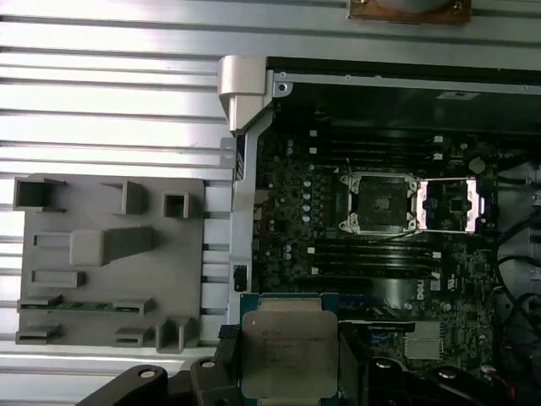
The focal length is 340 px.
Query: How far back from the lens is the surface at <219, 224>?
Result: It's roughly 0.419 m from the lens.
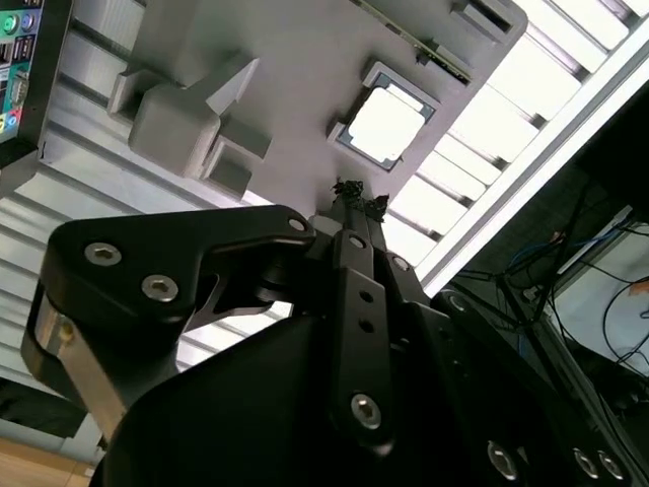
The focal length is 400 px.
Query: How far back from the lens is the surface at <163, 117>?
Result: It's roughly 0.156 m from the lens.
